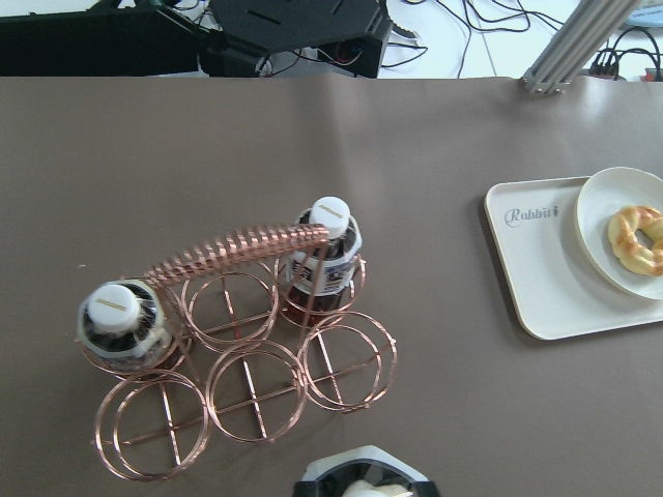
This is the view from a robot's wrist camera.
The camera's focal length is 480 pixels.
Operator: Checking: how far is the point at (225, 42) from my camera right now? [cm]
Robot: ~69.5 centimeters
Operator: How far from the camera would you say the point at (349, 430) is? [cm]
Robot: ~52.1 centimeters
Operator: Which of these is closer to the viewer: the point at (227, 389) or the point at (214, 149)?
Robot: the point at (227, 389)
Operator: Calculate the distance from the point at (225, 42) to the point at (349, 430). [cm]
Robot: ~55.2 centimeters
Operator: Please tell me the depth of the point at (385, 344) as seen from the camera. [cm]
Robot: ~56.4 centimeters
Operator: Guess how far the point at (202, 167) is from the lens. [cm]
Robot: ~60.8 centimeters
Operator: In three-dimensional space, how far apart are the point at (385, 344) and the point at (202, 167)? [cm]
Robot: ~31.5 centimeters
